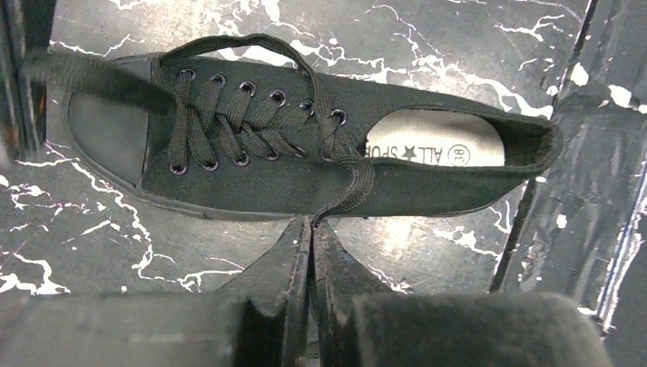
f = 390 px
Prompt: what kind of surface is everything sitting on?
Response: Dark grey marble-patterned surface with white veins

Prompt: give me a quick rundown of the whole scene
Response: A black canvas lace-up shoe lies with its toe to the left on a dark marble-patterned surface. Its laces are threaded through metal eyelets, and the dark gripper reaches in from the bottom to a loose lace end. Blurry dark objects sit at the left edge, and there's a shiny dark strip on the right.

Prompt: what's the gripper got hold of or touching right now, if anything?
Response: The gripper's closed tips are at a loose end of the black shoelace, apparently pinching it.

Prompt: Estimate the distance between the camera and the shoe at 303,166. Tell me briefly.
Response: Looks like 20.1cm.

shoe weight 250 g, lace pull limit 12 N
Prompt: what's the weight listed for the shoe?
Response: 250 g

